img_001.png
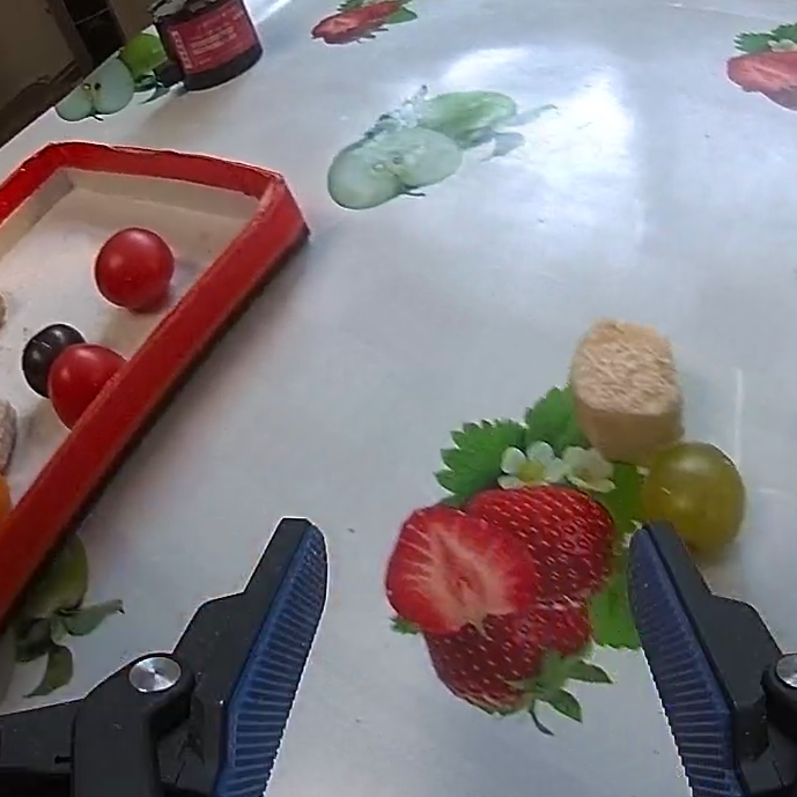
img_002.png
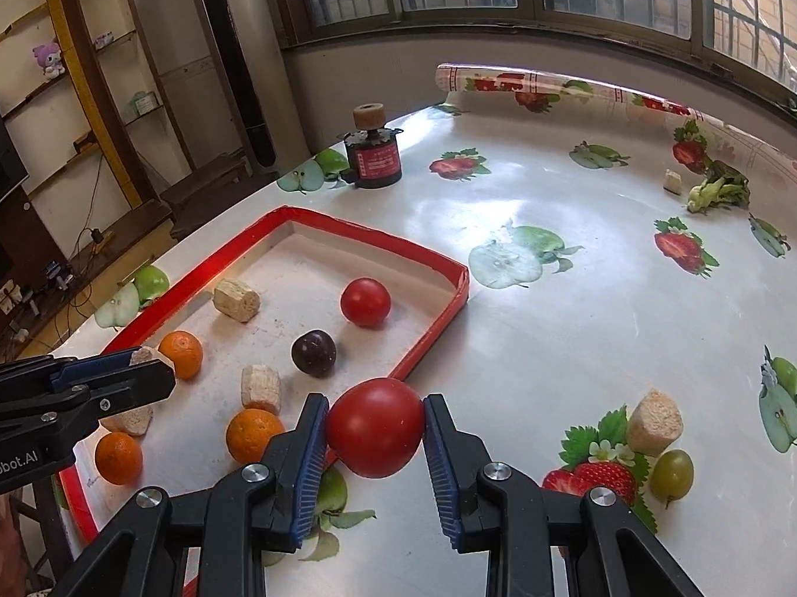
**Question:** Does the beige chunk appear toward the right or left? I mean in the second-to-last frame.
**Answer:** Right.

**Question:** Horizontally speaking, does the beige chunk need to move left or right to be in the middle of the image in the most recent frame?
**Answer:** Left.

